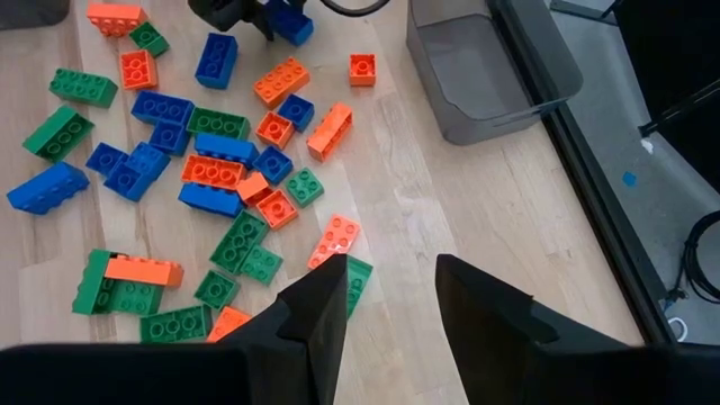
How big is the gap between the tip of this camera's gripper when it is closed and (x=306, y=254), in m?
0.31

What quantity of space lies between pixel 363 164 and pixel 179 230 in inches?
8.77

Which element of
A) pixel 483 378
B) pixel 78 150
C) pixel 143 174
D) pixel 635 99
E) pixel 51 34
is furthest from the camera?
pixel 635 99

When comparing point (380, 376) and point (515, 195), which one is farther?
point (515, 195)

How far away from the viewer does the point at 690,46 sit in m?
1.19

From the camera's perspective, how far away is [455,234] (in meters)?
0.41

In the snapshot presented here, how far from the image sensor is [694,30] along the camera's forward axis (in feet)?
3.84

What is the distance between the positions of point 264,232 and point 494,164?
0.28 meters

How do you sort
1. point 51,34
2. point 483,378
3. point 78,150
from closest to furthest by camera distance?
point 483,378 < point 78,150 < point 51,34

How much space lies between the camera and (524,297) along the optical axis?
0.252 ft

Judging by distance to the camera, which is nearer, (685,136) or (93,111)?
(93,111)

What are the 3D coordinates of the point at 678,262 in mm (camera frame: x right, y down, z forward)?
(1091, 201, 1244)

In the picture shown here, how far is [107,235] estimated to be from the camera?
40.5cm

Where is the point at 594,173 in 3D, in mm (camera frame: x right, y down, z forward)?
(267, -35, 416)

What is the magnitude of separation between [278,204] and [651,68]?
1569mm

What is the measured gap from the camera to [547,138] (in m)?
0.45

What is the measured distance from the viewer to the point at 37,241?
403mm

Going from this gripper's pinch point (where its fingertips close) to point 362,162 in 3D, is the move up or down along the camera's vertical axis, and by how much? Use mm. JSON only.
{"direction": "up", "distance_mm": 68}

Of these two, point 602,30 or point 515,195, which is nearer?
point 515,195

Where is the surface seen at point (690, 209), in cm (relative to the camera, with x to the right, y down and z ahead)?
(116.8, 2.0, 128.6)

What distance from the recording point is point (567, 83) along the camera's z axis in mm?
386

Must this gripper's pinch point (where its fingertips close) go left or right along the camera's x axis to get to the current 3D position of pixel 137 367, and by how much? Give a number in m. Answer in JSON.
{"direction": "left", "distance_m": 0.032}

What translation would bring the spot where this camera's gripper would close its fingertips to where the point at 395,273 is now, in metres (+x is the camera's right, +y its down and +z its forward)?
(0.026, 0.058, 0.292)

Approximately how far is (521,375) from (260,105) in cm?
44.4

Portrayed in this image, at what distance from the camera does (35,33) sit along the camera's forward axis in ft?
1.55

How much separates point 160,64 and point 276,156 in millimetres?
209

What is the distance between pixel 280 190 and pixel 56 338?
0.28 metres
